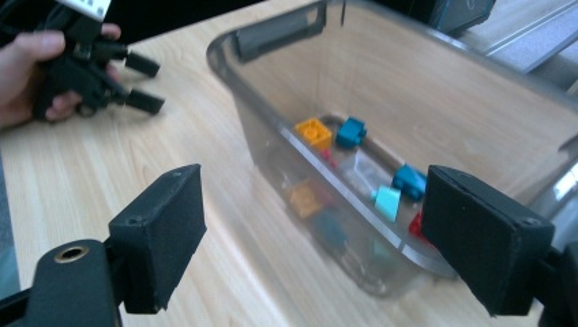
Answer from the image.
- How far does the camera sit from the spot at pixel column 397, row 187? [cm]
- 28.5 centimetres
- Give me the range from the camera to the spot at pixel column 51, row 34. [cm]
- 28.2 centimetres
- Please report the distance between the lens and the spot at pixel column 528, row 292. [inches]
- 2.6 inches
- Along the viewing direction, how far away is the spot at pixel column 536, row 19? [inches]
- 70.1 inches
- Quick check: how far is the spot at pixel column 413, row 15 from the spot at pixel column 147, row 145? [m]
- 1.409 metres
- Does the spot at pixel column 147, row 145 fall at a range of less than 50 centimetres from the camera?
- Yes
